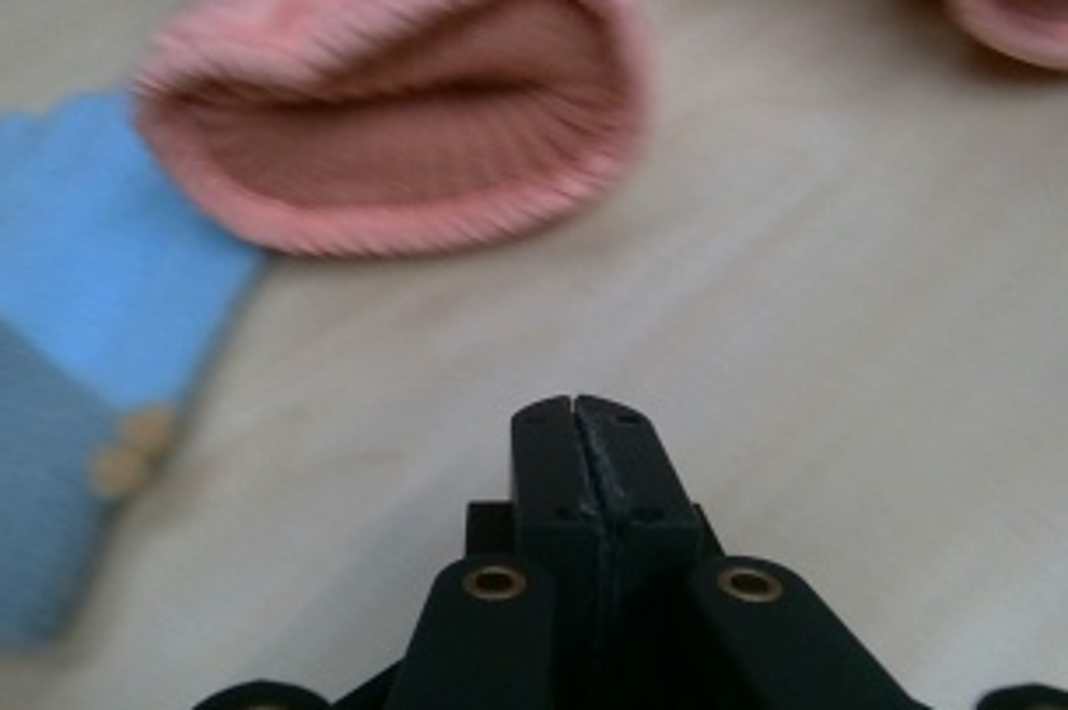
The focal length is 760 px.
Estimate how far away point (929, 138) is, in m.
0.174
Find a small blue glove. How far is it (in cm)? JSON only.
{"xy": [15, 410], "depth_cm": 15.3}
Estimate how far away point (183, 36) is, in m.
0.132
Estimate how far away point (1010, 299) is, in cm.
15.4
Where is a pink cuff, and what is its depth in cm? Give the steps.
Location: (400, 124)
Edges: (138, 124), (646, 124)
Size in pixels = 646 - 138 = 508 px
Actual size ~ 9.5 cm
Depth = focal length * actual size / size in pixels = 760 * 9.5 / 508 = 14.2 cm
